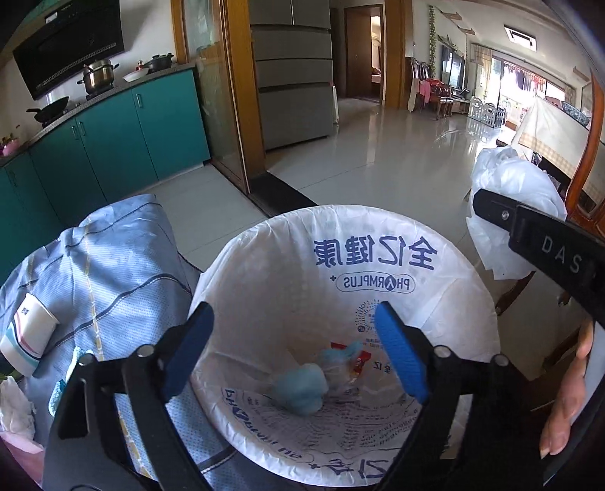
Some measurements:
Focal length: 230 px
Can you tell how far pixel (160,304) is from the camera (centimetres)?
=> Approx. 17.1 cm
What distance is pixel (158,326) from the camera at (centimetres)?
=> Approx. 15.4 cm
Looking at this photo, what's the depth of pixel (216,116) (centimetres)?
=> Approx. 115.3 cm
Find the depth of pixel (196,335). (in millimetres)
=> Approx. 84 mm
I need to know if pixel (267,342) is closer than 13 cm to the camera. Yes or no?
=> No
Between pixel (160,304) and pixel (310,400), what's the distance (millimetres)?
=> Approx. 188 mm
